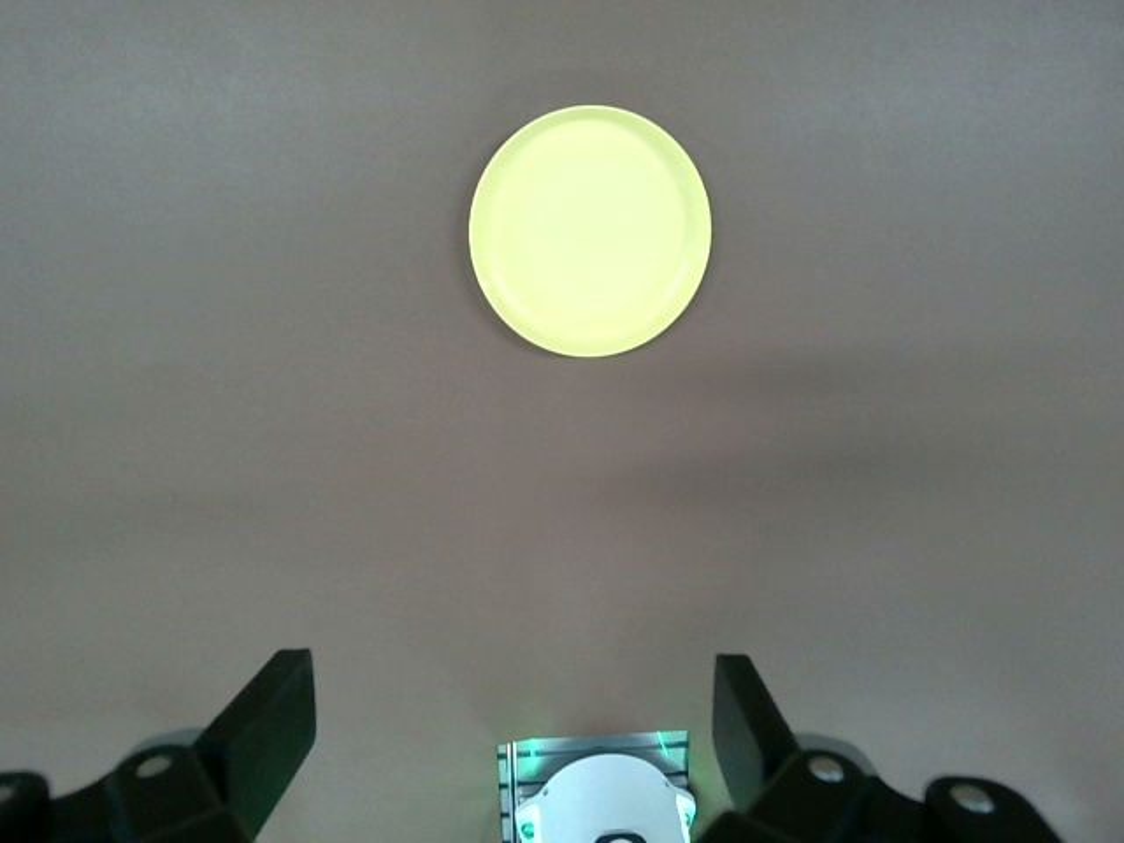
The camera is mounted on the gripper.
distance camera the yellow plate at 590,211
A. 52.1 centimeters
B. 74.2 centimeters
A
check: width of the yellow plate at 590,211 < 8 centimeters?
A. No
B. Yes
A
